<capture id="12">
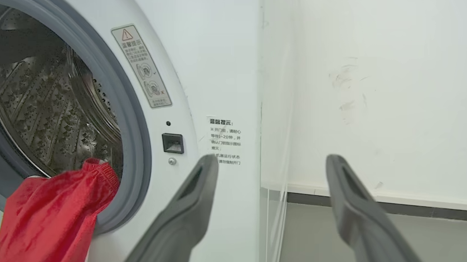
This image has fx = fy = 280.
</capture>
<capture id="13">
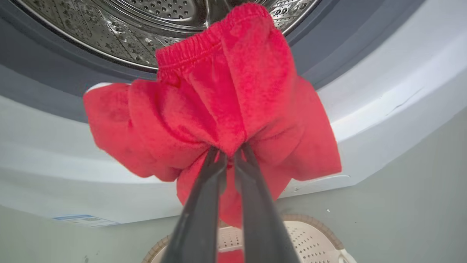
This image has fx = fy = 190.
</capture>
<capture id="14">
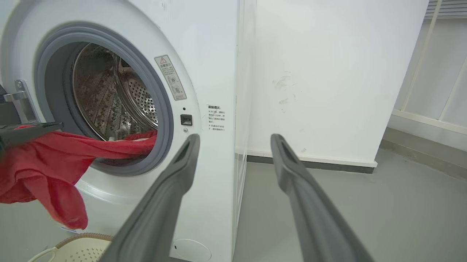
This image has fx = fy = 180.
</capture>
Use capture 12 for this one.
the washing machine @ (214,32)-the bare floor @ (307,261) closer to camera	the washing machine
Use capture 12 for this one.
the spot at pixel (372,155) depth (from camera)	83.5 centimeters
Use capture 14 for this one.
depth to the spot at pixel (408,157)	110.0 centimeters
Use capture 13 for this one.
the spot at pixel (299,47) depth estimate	18.5 centimeters
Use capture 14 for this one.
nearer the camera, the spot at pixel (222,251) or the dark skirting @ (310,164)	the spot at pixel (222,251)
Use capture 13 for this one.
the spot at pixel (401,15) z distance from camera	12.1 centimeters
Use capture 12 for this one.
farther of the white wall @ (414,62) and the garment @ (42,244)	the white wall
